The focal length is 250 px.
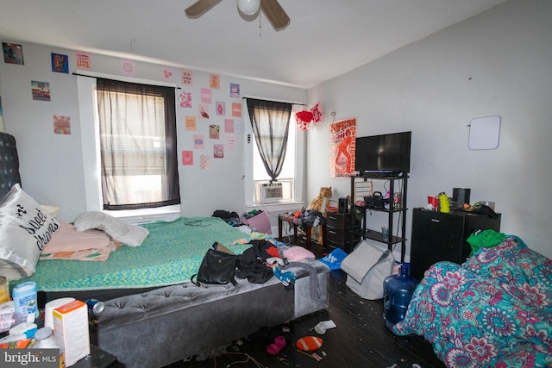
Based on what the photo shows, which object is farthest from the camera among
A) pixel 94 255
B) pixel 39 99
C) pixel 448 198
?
pixel 39 99

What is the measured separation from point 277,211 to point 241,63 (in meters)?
2.44

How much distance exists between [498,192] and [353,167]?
1.74m

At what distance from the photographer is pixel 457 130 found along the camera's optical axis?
260cm

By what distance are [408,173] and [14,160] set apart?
4.40 metres

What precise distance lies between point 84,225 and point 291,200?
3.20m

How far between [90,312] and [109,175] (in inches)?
94.4

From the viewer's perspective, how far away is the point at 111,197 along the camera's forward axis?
3295 mm

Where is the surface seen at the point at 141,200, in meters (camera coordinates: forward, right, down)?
(3.48, -1.85, 0.23)

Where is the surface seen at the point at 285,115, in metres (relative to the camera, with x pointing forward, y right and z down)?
(4.41, 0.16, -1.21)

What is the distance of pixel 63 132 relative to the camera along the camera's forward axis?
305cm

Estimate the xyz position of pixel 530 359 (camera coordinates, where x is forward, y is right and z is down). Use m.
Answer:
(1.21, 1.22, 0.84)

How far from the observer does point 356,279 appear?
8.53 feet

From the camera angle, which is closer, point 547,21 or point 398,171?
point 547,21

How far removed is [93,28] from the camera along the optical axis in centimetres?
256

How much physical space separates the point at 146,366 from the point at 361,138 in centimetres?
314

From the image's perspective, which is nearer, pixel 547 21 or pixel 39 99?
pixel 547 21

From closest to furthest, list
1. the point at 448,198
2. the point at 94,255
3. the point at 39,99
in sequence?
the point at 94,255
the point at 448,198
the point at 39,99

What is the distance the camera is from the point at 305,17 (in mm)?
2418

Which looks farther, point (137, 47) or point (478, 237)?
point (137, 47)

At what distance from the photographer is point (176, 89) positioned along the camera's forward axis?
359cm

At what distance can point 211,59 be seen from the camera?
3.36m

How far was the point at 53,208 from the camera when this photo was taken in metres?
2.58
